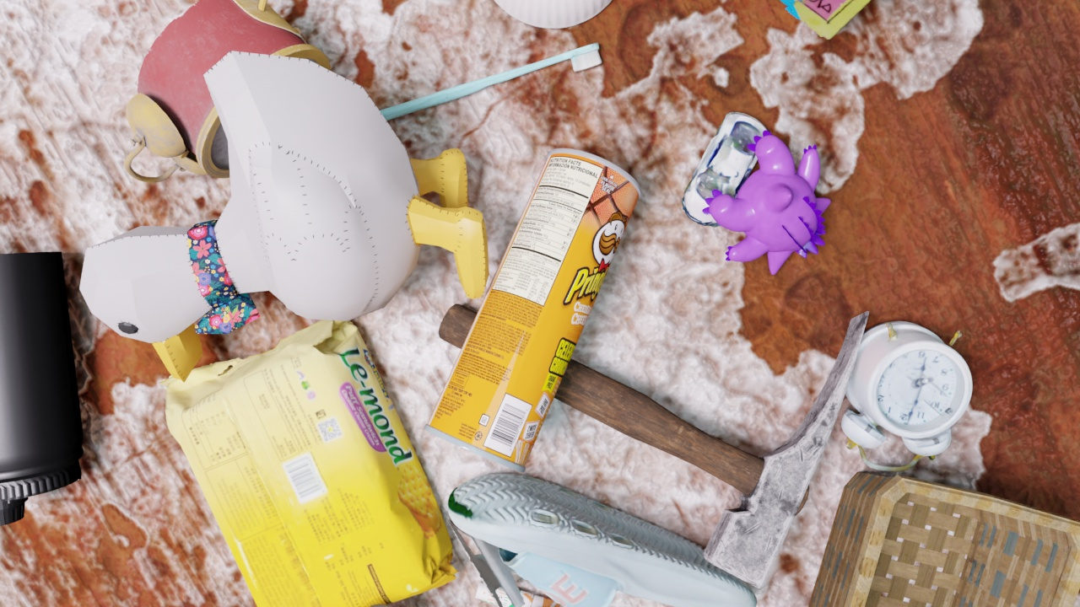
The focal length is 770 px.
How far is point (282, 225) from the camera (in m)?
0.45
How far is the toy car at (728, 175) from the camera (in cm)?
58.8
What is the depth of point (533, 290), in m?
0.51
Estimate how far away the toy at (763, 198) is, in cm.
57.1
